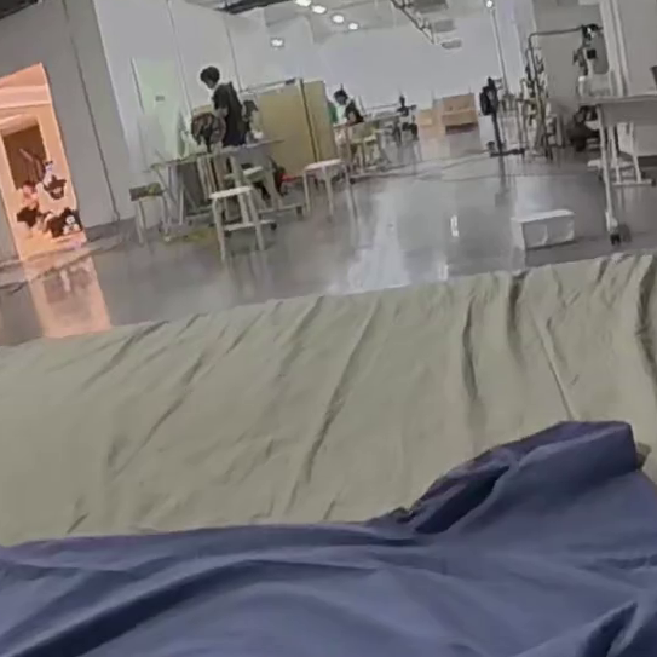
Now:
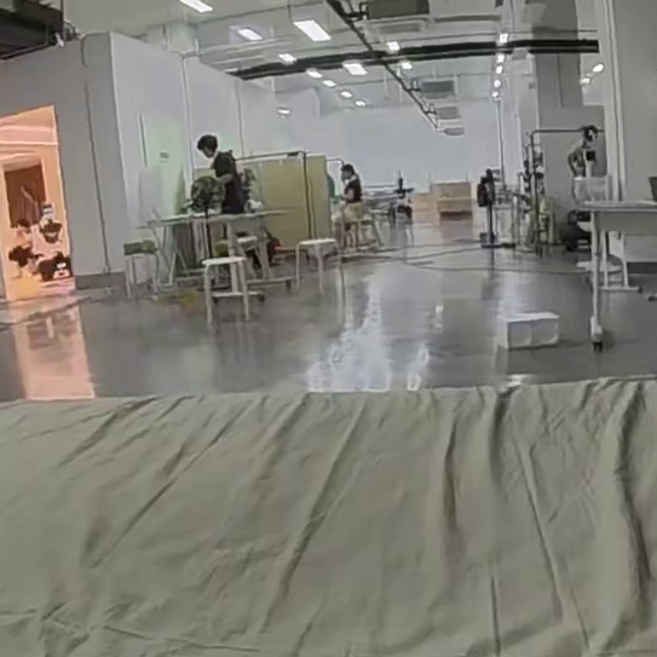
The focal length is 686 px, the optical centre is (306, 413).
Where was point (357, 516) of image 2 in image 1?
[377, 398]
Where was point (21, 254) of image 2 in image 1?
[28, 214]
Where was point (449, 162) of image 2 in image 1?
[450, 76]
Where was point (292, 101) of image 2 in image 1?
[283, 30]
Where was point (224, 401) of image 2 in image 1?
[238, 313]
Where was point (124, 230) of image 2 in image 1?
[128, 176]
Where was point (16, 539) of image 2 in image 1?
[40, 460]
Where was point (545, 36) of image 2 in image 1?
out of view
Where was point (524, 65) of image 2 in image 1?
out of view
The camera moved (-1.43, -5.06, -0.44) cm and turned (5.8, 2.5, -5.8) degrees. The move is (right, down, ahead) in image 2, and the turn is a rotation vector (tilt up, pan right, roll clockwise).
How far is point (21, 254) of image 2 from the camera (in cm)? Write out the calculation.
Same point in image 1: (28, 214)
Lens distortion: too large to triangulate
Depth: about 759.4 cm
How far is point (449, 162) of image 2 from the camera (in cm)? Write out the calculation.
Same point in image 1: (450, 76)
Lens distortion: too large to triangulate
Depth: about 746.6 cm
